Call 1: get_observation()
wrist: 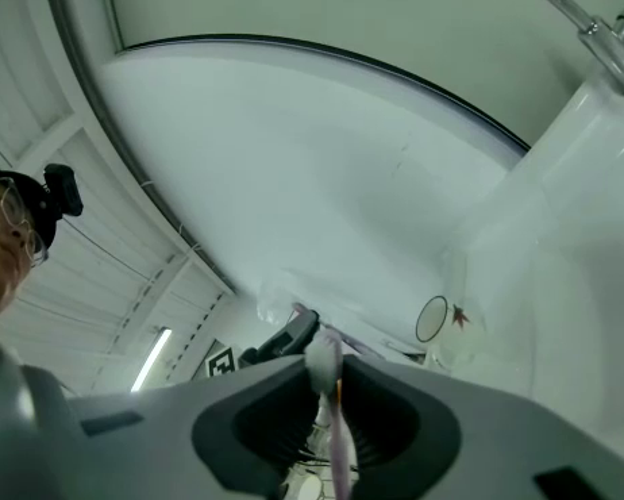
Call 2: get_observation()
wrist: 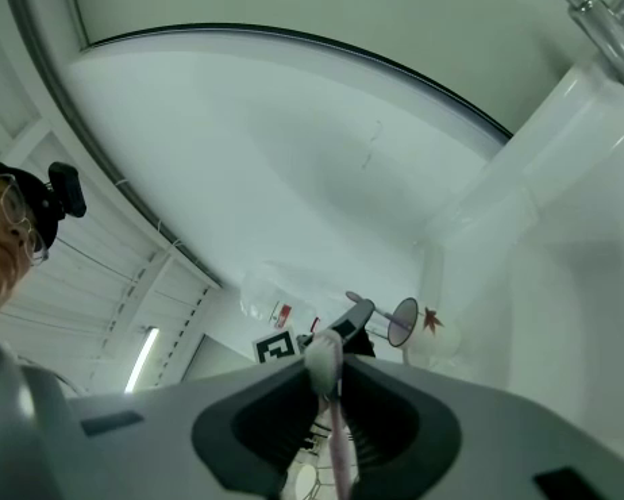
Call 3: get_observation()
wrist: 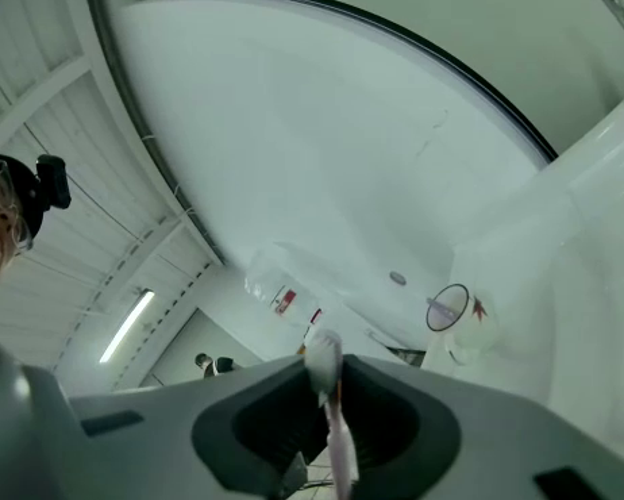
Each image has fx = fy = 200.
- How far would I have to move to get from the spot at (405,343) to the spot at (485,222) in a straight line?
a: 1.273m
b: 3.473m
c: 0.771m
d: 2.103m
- a
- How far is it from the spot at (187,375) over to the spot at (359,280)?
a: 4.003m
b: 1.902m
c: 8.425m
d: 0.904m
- a
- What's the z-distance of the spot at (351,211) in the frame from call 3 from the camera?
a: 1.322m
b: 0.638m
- b
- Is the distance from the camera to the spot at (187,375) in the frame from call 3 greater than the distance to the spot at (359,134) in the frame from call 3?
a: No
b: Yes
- b
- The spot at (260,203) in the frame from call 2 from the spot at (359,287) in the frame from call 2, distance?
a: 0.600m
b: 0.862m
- a
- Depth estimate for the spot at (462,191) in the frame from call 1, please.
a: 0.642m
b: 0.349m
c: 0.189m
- b
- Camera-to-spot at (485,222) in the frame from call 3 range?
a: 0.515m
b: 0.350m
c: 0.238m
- b
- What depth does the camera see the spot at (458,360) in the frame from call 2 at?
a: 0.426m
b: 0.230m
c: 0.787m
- b
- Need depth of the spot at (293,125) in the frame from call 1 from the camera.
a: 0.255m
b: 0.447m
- b
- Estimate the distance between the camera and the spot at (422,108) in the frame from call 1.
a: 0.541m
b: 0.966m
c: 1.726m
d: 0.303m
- d
